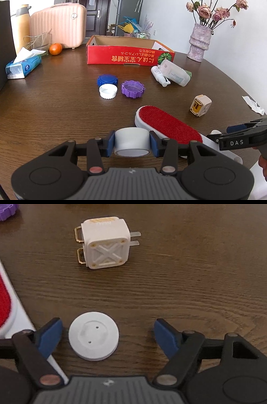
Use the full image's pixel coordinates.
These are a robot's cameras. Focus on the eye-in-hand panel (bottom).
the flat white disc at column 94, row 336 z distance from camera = 15 cm
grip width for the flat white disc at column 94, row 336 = 4 cm
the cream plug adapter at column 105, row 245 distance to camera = 18 cm
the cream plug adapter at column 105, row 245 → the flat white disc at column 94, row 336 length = 8 cm
